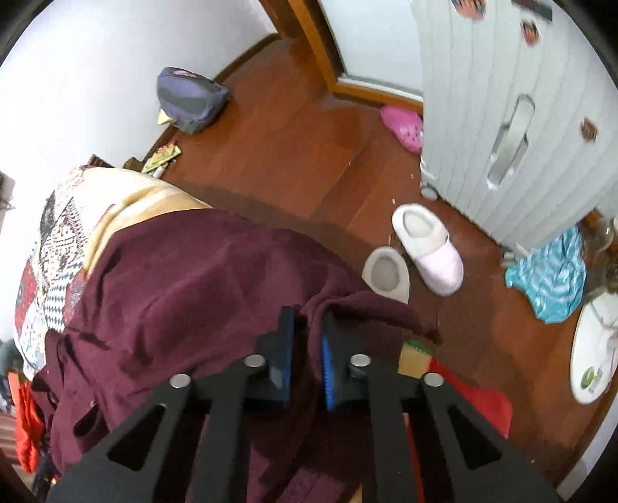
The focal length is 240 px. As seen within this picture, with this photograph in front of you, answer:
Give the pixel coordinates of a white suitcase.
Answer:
(514, 128)

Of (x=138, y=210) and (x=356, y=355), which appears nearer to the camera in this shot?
(x=356, y=355)

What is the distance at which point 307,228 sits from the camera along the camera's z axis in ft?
2.395

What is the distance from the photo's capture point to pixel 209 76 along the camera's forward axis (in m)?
1.195

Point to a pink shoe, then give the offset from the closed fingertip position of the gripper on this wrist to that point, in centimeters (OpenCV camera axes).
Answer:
(402, 124), offset (34.0, -48.4, 53.7)

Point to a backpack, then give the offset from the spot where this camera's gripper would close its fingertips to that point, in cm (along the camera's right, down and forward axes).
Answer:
(189,97), offset (-61.1, -90.7, 85.4)

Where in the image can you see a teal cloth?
[552, 279]

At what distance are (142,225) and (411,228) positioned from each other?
0.589 metres

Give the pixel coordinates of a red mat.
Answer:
(492, 409)

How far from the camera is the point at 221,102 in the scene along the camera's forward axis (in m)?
1.077

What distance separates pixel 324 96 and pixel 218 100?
612 millimetres

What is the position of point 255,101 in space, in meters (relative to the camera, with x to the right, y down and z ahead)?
(-0.239, -0.813, 1.041)

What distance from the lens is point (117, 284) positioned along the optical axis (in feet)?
0.565

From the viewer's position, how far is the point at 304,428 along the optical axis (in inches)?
3.18

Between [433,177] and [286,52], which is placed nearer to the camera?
[433,177]

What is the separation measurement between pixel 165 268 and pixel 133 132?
1483mm

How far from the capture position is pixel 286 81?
1016 millimetres

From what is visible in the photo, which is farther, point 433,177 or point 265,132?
point 265,132

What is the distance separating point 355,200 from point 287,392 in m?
0.687

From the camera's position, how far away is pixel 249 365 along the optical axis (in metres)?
0.072

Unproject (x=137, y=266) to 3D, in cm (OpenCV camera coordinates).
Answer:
(-15.2, 0.9, 18.3)

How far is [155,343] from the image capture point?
0.442 feet
